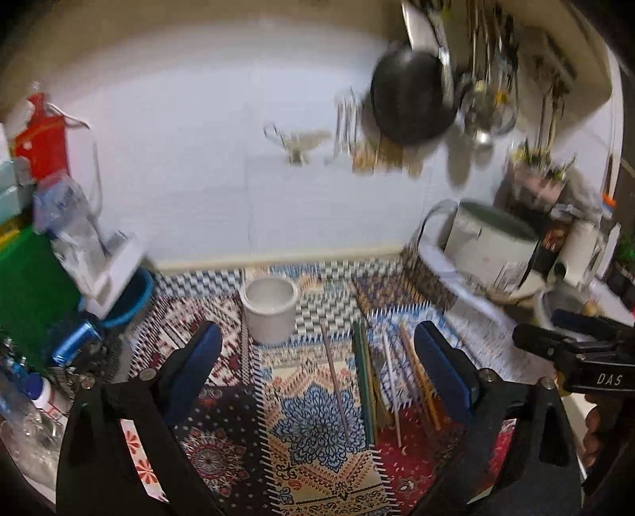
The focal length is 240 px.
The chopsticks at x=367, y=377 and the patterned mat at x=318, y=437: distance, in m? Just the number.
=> 0.123
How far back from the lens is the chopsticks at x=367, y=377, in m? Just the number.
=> 0.340
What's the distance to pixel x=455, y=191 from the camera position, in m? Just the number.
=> 0.576
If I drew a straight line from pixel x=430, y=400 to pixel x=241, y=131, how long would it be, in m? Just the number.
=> 0.554
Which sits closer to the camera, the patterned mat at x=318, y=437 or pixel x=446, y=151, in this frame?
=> patterned mat at x=318, y=437
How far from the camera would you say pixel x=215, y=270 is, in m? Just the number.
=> 0.499
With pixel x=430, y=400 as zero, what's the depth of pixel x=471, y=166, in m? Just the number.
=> 0.238
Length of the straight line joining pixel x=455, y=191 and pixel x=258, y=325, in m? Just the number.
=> 0.588
